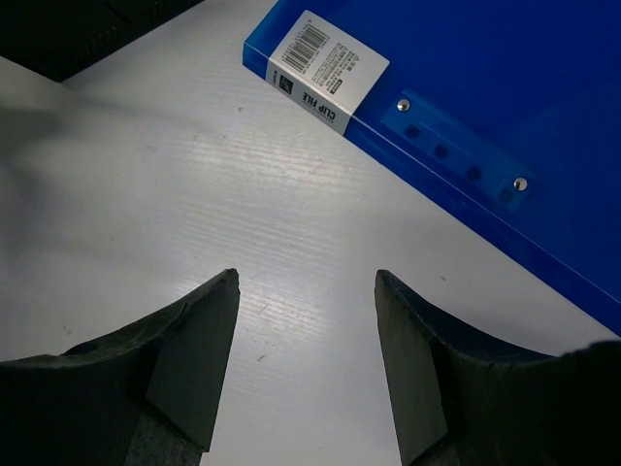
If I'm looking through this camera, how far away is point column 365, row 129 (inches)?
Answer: 9.7 in
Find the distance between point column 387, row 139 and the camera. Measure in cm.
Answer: 24.3 cm
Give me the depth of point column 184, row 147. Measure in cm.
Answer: 28.4 cm
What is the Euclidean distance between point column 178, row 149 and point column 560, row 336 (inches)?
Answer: 11.4 in
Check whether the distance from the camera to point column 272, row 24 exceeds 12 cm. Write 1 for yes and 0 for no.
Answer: 1
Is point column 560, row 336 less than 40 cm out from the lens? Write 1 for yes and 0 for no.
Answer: 1
